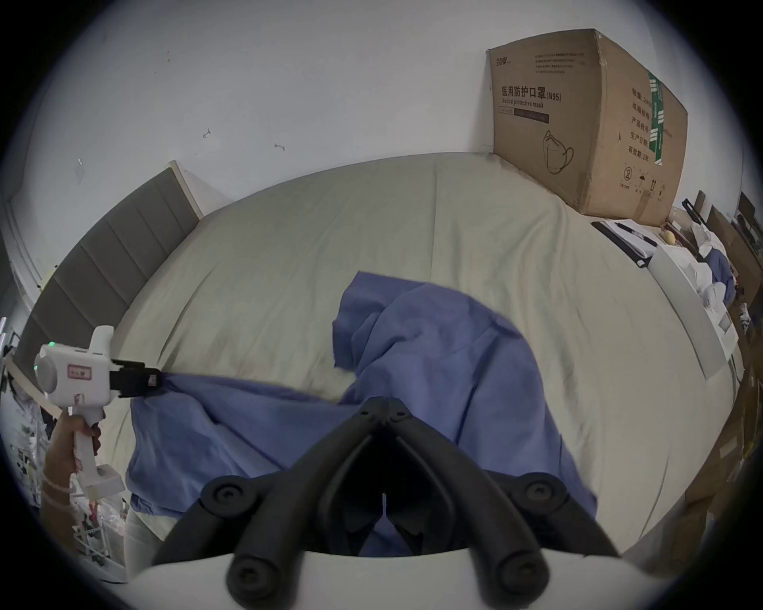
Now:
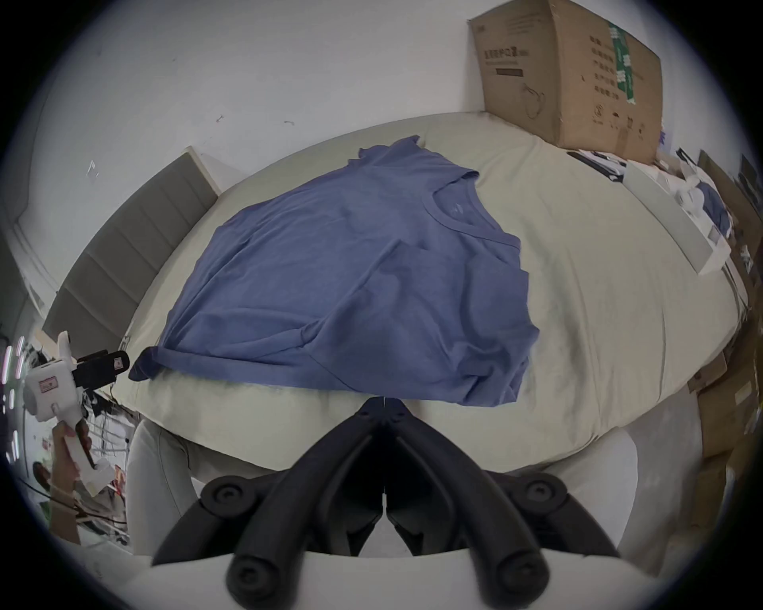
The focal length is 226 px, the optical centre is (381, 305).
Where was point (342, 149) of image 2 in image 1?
[338, 186]
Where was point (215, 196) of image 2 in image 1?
[197, 220]
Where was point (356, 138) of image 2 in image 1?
[352, 174]
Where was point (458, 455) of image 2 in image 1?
on the gripper
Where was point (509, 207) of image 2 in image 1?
[548, 333]
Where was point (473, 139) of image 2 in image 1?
[491, 196]
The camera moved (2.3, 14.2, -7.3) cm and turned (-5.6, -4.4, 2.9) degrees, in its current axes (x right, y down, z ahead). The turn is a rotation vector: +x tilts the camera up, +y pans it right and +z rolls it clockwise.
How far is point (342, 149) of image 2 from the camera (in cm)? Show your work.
In image 1: (338, 186)
Lens distortion: too large to triangulate
Estimated depth: about 64.2 cm
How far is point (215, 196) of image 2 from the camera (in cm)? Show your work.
In image 1: (197, 220)
Lens distortion: too large to triangulate
Estimated depth: about 97.4 cm
